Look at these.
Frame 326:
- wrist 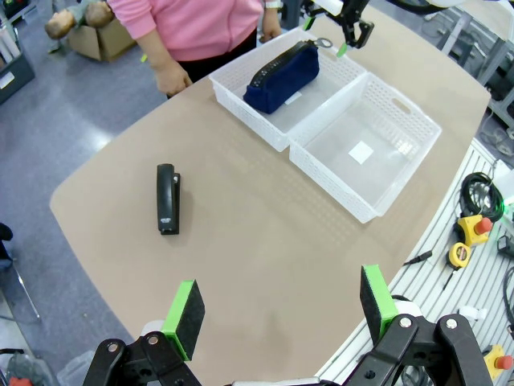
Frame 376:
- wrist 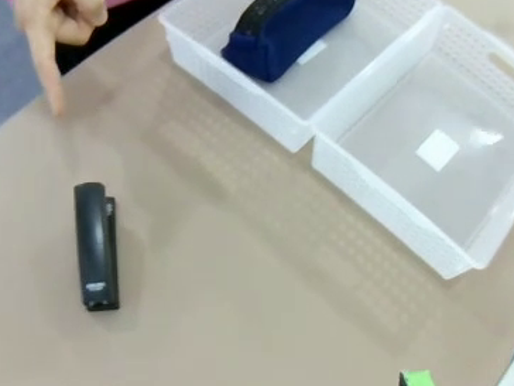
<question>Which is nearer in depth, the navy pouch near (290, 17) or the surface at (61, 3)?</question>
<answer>surface at (61, 3)</answer>
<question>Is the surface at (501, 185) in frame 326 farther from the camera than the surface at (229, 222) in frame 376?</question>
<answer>Yes.</answer>
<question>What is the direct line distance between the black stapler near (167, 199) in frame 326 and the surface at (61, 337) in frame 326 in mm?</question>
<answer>1305</answer>
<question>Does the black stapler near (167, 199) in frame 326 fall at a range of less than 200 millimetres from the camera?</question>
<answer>No.</answer>
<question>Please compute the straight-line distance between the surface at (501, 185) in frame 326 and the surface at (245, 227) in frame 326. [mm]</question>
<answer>817</answer>
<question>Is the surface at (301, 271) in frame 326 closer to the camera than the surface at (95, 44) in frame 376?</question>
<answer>Yes.</answer>
